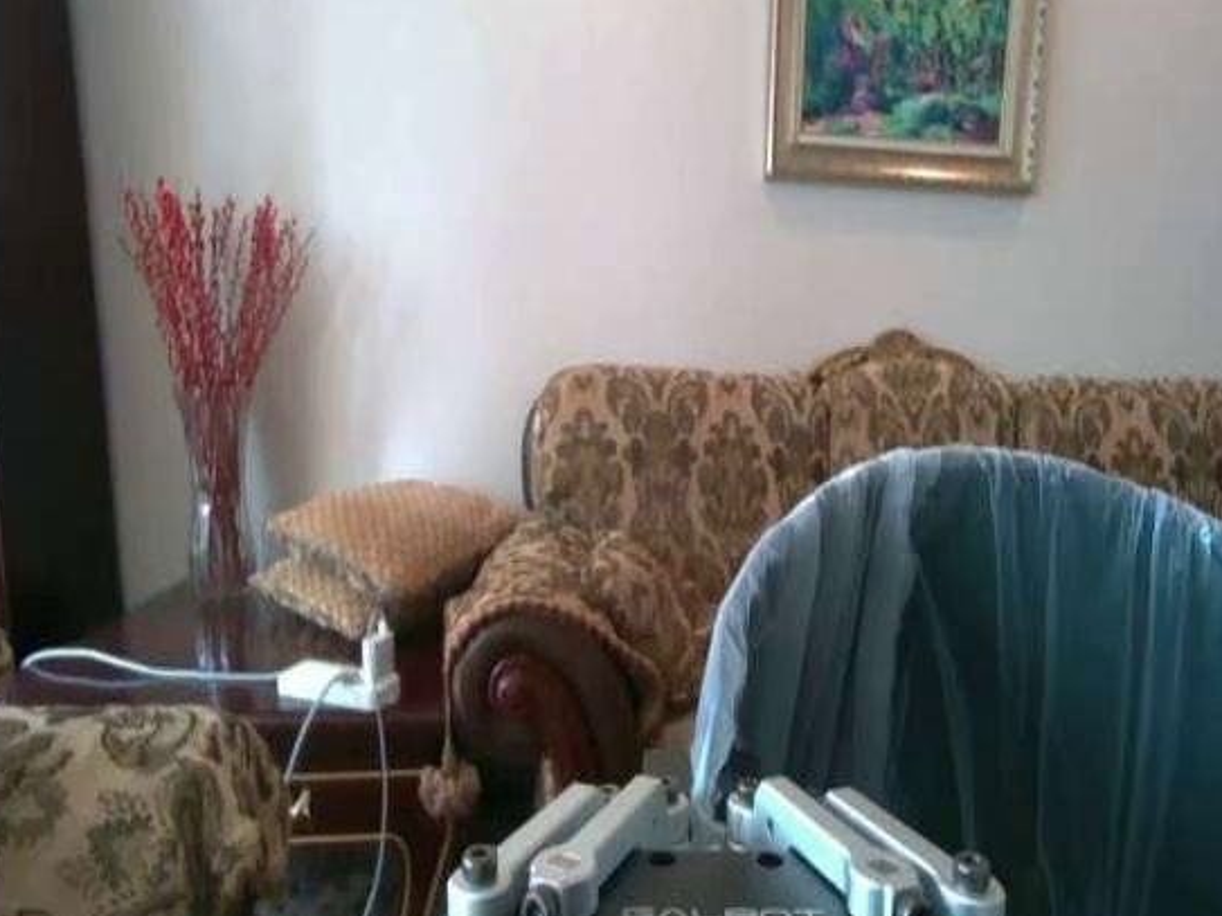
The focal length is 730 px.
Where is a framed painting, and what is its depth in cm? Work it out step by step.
Pixel: (905, 77)
Endpoints: (770, 71), (1037, 85)
Size in the image = √((1037 - 770)² + (85 - 71)²) = 267 px
Physical size ≈ 78.8 cm
Distance = focal length × physical size / size in the image = 730 × 78.8 / 267 = 215.4 cm
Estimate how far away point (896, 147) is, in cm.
209.8
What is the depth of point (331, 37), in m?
1.901
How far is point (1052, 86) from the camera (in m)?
2.137
